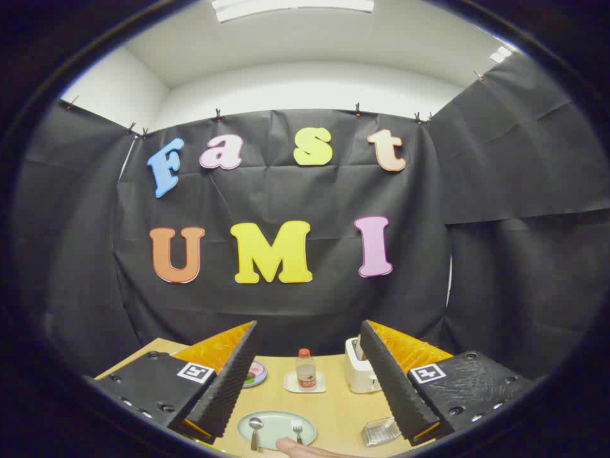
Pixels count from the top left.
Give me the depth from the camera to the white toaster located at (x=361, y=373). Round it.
0.40 meters.
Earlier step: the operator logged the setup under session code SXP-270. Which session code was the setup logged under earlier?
SXP-270
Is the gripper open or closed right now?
It's open
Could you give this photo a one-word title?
Tabletop
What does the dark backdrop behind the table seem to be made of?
Black fabric
